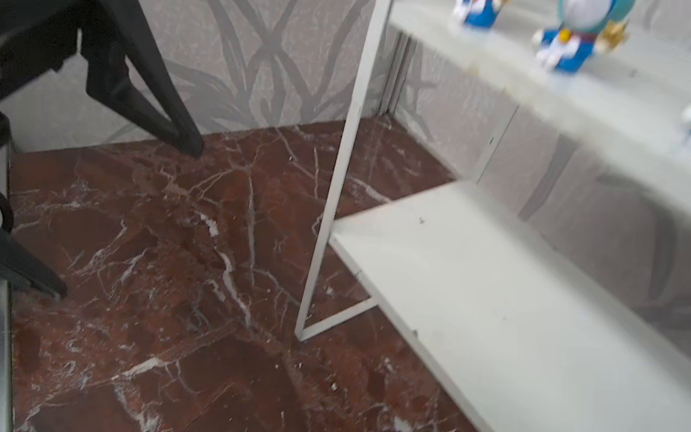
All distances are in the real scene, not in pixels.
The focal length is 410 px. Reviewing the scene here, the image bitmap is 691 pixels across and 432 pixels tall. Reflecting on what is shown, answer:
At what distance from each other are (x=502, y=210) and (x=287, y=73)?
52.6 centimetres

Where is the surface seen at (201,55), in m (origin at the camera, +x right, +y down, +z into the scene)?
(-0.250, -0.256, 0.698)

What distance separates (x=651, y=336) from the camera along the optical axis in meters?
0.35

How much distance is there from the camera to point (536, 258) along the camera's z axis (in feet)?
1.28

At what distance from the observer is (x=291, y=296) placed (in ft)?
1.64

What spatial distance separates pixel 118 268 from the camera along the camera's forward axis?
0.47 m

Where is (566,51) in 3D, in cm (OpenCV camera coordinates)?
(10.1, -7.1, 20.5)

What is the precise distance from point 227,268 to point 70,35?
0.34m

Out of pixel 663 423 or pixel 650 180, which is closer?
pixel 650 180

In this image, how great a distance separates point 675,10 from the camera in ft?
1.76

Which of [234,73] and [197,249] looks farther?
[234,73]

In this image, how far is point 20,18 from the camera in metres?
0.16

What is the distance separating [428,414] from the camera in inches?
16.84

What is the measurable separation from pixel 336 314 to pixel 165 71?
1.146 ft

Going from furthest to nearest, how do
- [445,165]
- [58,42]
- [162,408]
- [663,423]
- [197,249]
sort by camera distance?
[445,165] > [197,249] > [162,408] > [663,423] > [58,42]

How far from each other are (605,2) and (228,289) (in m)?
0.42

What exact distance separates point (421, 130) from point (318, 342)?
0.58 m

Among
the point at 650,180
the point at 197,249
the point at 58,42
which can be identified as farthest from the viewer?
the point at 197,249

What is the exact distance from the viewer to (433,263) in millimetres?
354

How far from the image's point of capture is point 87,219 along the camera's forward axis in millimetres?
511

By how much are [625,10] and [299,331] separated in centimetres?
37.0

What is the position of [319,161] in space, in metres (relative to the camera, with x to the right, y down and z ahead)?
(-0.050, -0.088, 0.730)

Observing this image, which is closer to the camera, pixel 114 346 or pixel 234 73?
pixel 114 346
